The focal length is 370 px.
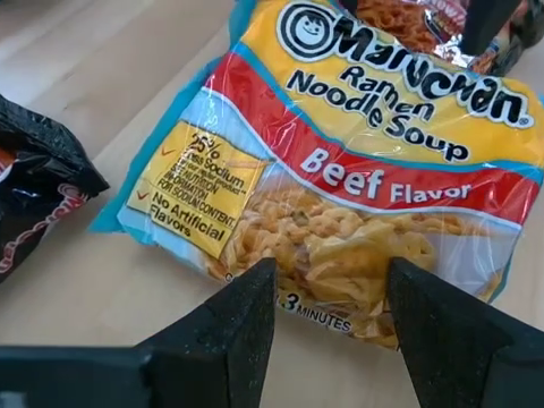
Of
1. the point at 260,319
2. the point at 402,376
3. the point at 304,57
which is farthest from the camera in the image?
the point at 304,57

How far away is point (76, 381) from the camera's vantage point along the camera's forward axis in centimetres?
3.7

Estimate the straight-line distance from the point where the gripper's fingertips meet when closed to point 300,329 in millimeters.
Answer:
23

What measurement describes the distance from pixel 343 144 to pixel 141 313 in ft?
0.285

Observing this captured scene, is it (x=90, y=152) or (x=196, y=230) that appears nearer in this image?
(x=196, y=230)

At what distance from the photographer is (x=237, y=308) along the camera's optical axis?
0.238 ft

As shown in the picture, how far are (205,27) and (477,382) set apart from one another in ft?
0.583

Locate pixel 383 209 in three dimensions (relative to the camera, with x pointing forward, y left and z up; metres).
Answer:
(0.119, -0.037, -0.002)

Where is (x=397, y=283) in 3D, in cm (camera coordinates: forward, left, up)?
(9.3, -3.3, -2.1)

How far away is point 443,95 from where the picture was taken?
126mm

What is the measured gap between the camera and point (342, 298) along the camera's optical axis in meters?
0.115

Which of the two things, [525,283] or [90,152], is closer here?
[525,283]

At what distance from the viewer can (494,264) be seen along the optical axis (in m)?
0.110

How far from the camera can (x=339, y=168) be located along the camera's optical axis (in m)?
0.124

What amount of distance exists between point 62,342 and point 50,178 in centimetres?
5.2

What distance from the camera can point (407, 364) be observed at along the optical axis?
0.088m

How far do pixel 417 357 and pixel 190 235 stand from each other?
80mm

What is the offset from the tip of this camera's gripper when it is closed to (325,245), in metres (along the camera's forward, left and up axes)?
(0.010, 0.000, 0.007)

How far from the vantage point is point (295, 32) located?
5.35 inches

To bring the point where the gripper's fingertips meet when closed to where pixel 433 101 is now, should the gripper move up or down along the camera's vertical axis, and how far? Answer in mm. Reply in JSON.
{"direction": "up", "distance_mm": 56}

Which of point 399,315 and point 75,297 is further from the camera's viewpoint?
point 75,297

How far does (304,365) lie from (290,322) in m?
0.014

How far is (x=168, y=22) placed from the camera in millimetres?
180

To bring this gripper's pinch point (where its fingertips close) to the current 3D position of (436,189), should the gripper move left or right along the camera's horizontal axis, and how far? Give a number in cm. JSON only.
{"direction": "right", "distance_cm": 3.7}

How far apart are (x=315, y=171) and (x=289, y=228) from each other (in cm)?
2.1

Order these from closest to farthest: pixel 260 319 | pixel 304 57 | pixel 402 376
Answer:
pixel 260 319
pixel 402 376
pixel 304 57

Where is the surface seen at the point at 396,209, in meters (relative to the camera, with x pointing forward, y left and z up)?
(0.119, -0.041, -0.002)
